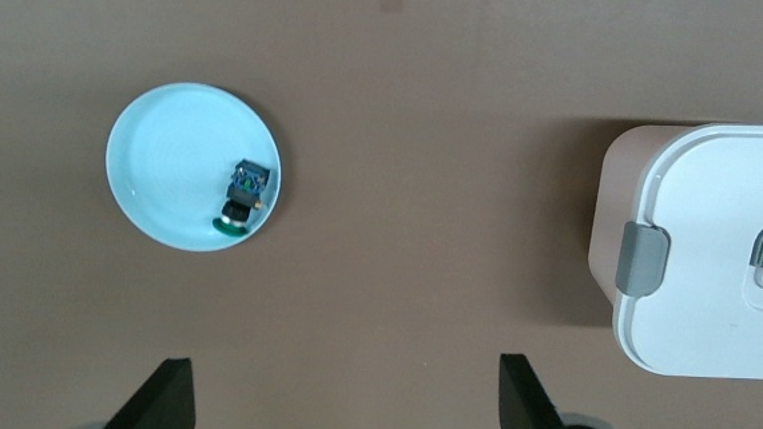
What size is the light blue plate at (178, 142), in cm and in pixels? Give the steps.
Physical size ≈ 18.6 cm
Opposite edges: (130, 104), (256, 230)
Apparent size = √((256 − 130)² + (230 − 104)²) = 178 px
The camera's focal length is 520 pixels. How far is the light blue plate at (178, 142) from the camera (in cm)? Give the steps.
Distance from the camera = focal length × physical size / apparent size = 520 × 18.6 / 178 = 54.3 cm
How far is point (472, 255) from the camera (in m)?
0.604
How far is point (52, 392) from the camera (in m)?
0.639
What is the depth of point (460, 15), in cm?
53.4
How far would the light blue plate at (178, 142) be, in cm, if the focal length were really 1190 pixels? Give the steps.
Distance from the camera = focal length × physical size / apparent size = 1190 × 18.6 / 178 = 124.3 cm
